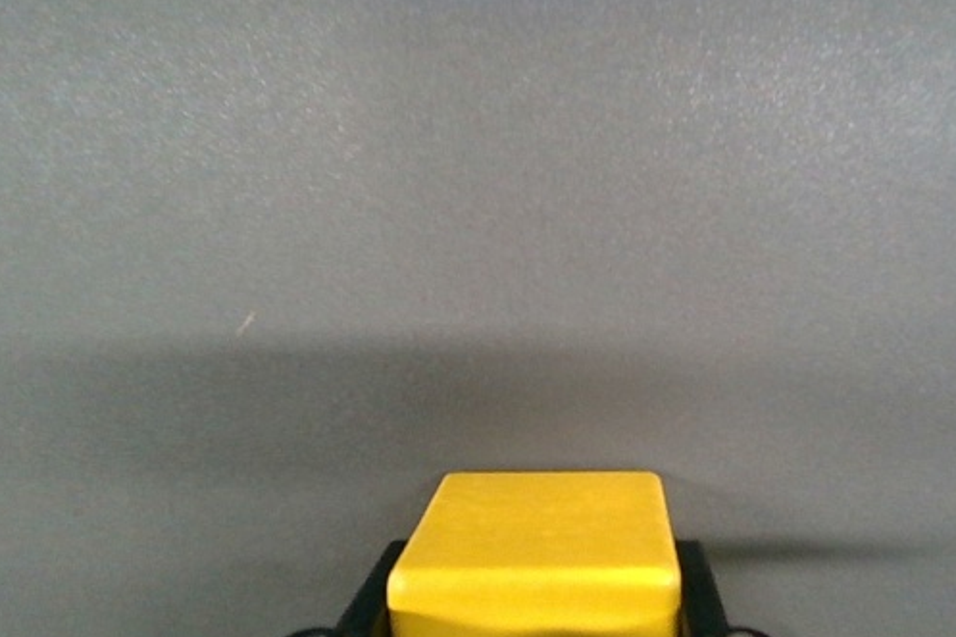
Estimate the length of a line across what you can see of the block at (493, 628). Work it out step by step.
True span ≈ 4.8 cm
Endpoints: (391, 628), (679, 628)
Span in pixels = 679 - 391 = 288 px
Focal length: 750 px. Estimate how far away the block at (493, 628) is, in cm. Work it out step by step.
Distance from the camera = focal length * true span / span in pixels = 750 * 4.8 / 288 = 12.5 cm
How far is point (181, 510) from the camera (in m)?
0.176
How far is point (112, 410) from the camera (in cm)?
17.3
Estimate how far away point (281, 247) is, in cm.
16.8
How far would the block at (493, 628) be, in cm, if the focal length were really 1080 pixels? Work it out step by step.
Distance from the camera = focal length * true span / span in pixels = 1080 * 4.8 / 288 = 18.0 cm
